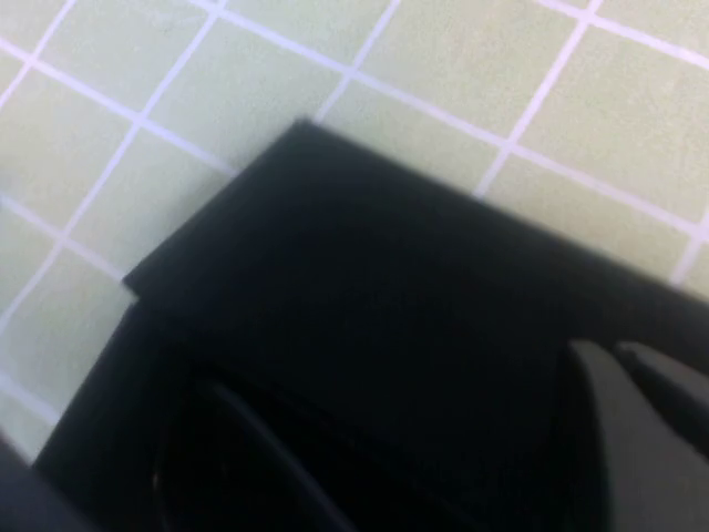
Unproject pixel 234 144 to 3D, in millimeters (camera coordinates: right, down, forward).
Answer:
(-33, -37, 186)

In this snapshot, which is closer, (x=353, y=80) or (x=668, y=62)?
(x=668, y=62)

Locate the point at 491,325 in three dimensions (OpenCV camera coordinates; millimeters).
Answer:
(32, 10, 156)

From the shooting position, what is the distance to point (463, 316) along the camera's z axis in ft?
0.52

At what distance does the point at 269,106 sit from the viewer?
0.610 feet

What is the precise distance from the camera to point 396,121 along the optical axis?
176mm

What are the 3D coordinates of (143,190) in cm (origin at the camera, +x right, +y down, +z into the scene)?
(-5.9, -2.5, 18.9)

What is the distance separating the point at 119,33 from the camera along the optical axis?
20.5cm

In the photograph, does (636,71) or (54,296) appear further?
(54,296)

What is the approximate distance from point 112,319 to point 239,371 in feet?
0.14

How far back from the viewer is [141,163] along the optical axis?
0.628 ft

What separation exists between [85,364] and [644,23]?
0.17m

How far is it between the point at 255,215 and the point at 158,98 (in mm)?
50

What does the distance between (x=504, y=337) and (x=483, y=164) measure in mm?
44

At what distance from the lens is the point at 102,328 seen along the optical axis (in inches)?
7.17

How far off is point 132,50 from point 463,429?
0.478ft

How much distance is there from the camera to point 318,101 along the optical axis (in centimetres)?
18.3

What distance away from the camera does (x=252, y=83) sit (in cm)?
18.9

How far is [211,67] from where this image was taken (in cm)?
19.4

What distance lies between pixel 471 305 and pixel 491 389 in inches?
0.78
